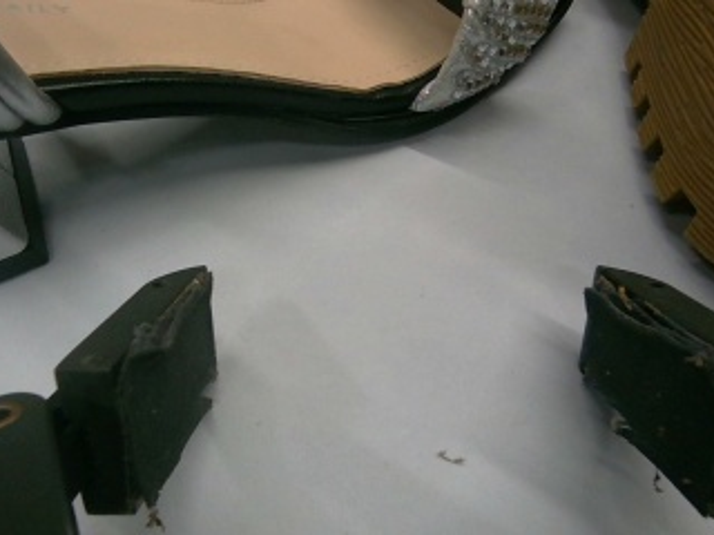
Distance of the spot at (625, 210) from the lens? It's roughly 12.5 centimetres from the lens.
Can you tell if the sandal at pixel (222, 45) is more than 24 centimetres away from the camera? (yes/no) No.
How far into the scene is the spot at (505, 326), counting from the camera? Approximately 10.8 centimetres.
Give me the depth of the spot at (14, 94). Depth: 8.2 centimetres.
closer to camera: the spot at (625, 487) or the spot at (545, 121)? The spot at (625, 487), by the look of it.
